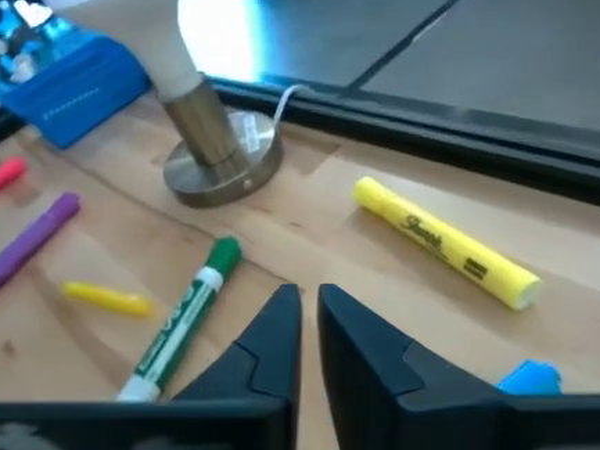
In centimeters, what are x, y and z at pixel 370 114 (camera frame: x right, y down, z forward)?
(5.2, -8.3, 34.4)

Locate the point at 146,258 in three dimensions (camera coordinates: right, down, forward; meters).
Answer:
(-0.112, 0.024, 0.322)

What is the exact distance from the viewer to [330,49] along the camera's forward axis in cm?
246.3

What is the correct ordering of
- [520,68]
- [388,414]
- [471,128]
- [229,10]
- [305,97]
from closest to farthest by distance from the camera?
[388,414] < [471,128] < [305,97] < [520,68] < [229,10]

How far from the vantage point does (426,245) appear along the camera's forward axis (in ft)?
0.833

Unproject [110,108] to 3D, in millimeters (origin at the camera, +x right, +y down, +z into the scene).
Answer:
(-221, -135, 512)

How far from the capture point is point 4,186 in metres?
0.473

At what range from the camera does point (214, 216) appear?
0.335m

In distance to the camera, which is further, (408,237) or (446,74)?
(446,74)

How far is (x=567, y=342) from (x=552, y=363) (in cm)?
1.3

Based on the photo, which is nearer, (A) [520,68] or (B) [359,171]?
(B) [359,171]

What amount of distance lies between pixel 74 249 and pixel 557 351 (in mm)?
334

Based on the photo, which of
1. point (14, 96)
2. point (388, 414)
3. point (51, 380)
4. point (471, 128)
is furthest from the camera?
point (14, 96)

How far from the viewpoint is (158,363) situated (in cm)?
23.7

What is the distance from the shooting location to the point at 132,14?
0.253 meters

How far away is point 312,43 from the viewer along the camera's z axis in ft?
8.432

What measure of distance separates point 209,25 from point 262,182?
3.367m

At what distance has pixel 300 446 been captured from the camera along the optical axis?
20.3 centimetres

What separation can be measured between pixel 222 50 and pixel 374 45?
1.067 m

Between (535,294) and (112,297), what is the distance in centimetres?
24.6

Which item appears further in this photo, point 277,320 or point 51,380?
point 51,380

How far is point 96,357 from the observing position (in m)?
0.270
